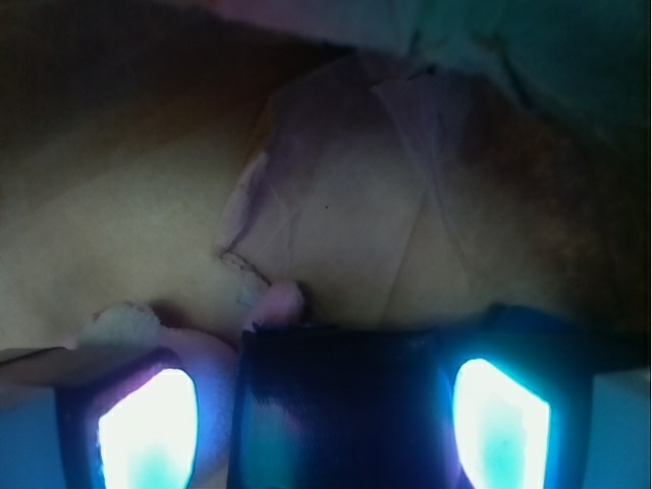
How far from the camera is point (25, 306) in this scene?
8.1cm

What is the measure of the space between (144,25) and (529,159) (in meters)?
0.10

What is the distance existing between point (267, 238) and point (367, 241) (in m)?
0.03

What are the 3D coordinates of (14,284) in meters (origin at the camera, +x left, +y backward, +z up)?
(0.076, -0.080, -0.009)

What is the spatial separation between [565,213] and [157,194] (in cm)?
10.1

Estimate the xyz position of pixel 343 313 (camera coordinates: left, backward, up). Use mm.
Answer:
(-9, -89, -17)

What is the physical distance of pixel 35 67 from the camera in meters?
0.07

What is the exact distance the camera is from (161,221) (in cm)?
8.4

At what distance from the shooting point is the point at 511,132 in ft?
0.25

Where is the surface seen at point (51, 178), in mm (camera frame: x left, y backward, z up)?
(65, -80, 18)

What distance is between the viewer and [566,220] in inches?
3.11

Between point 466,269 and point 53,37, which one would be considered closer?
point 53,37

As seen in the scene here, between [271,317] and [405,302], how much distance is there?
1.44 inches

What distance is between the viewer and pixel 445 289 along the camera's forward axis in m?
0.09

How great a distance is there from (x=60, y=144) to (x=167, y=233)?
0.03m

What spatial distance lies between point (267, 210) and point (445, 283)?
52 millimetres

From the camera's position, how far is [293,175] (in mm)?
85

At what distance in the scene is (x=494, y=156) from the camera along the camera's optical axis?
0.264 ft

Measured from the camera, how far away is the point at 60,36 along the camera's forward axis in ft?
0.22
